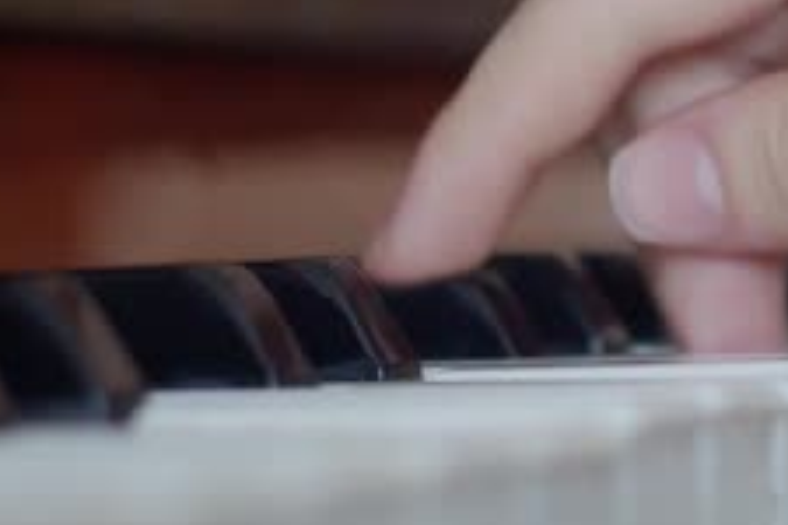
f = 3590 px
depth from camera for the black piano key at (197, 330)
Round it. ~52 centimetres.
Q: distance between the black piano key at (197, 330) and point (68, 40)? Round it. ~19 centimetres.
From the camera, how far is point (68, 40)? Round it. ~70 centimetres.
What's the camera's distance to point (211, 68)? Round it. ~74 centimetres.
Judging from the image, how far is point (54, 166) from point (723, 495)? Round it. ~25 centimetres.
